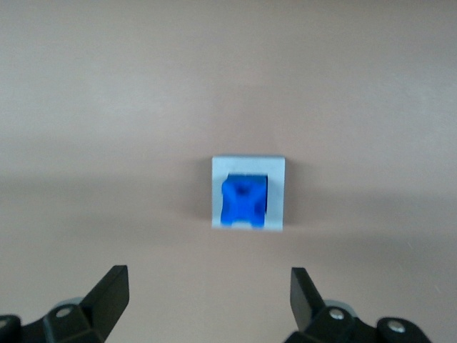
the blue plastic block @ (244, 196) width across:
0.05 metres
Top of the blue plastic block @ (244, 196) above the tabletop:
0.08 metres
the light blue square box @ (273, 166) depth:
0.34 metres
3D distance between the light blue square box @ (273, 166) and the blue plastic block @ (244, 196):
0.05 metres
